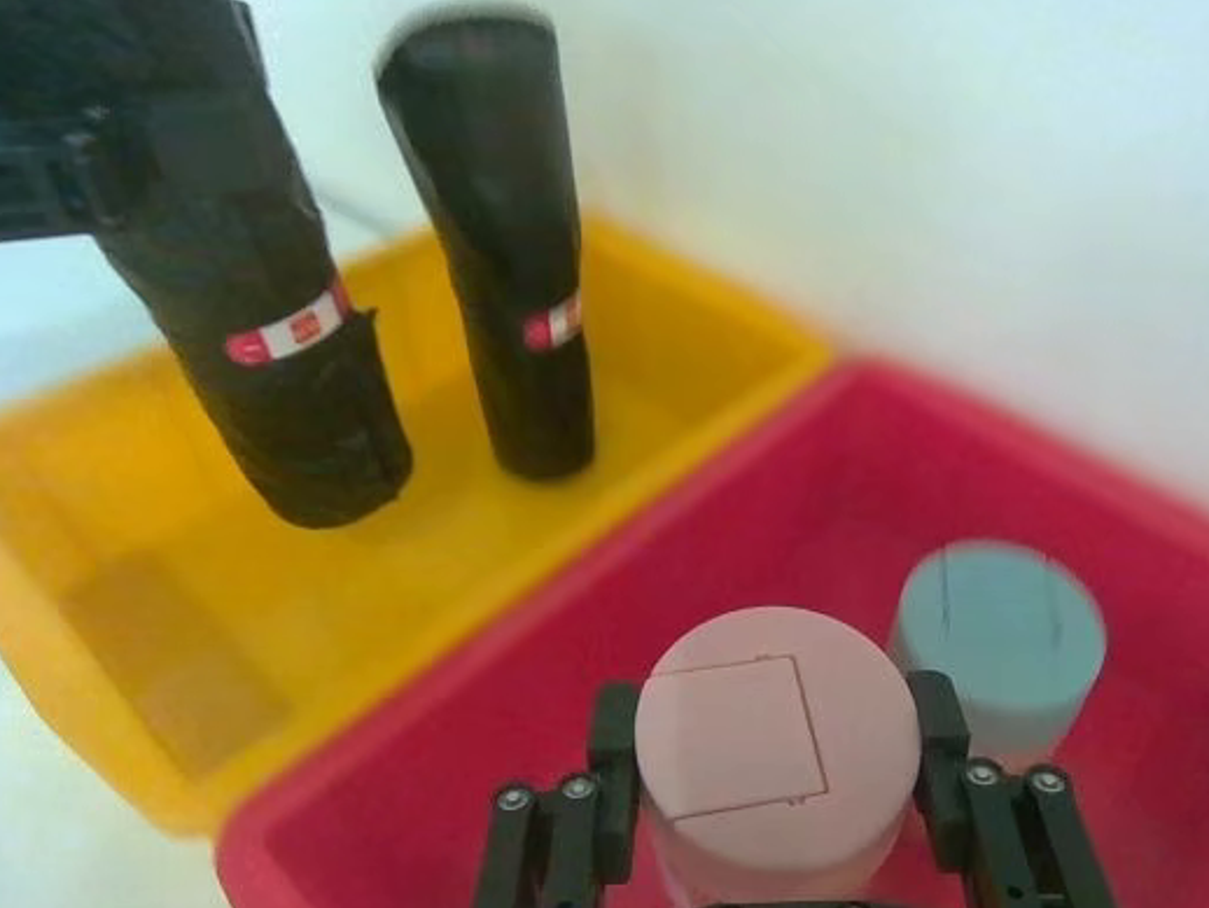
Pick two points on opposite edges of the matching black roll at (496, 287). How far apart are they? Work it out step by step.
Real size ≈ 15.9 cm
Edge pixels: (459, 11), (523, 478)
Size in the image = √((523 − 459)² + (478 − 11)²) = 471 px
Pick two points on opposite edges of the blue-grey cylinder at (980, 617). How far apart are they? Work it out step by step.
Real size ≈ 5.0 cm
Edge pixels: (923, 560), (1075, 712)
Size in the image = √((1075 − 923)² + (712 − 560)²) = 215 px
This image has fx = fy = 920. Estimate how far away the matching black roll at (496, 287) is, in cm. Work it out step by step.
Distance = focal length × real size / size in the image = 920 × 15.9 / 471 = 31.1 cm
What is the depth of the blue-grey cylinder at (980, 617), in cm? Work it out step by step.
Distance = focal length × real size / size in the image = 920 × 5.0 / 215 = 21.4 cm
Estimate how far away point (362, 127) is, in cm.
46.3
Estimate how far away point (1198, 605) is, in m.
0.264
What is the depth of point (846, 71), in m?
0.281
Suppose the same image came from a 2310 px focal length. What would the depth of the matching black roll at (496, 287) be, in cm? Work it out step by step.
Distance = focal length × real size / size in the image = 2310 × 15.9 / 471 = 78.0 cm
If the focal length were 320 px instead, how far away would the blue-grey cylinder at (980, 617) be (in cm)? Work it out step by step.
Distance = focal length × real size / size in the image = 320 × 5.0 / 215 = 7.4 cm
